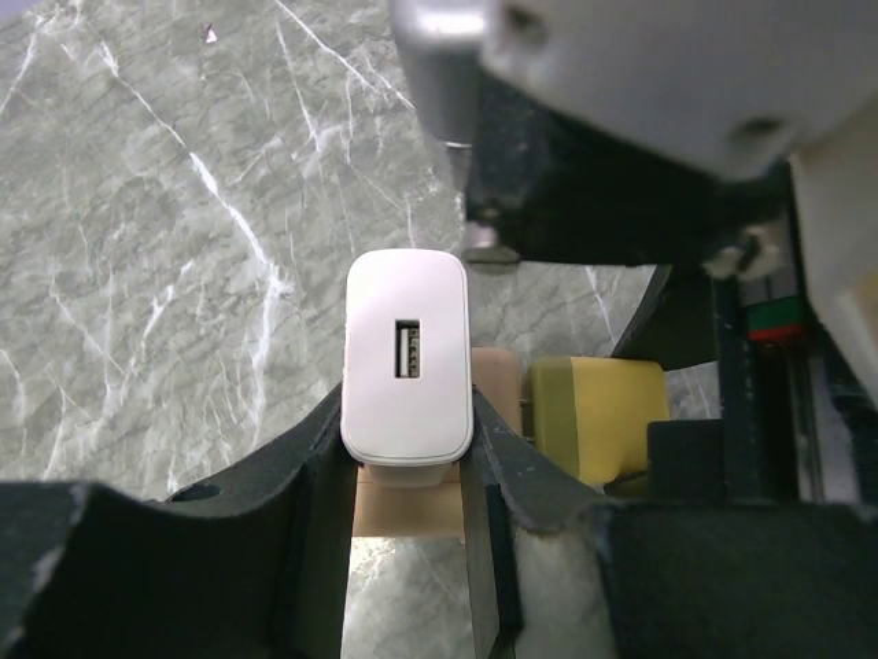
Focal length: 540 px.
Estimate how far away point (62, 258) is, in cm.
26.3
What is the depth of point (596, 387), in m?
0.176
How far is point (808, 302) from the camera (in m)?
0.069
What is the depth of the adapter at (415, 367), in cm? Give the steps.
Physical size ~ 2.5 cm
Endpoints: (345, 367), (469, 367)
Size in pixels = 469 - 345 = 124 px
Distance = focal length * physical size / size in pixels = 540 * 2.5 / 124 = 10.9 cm
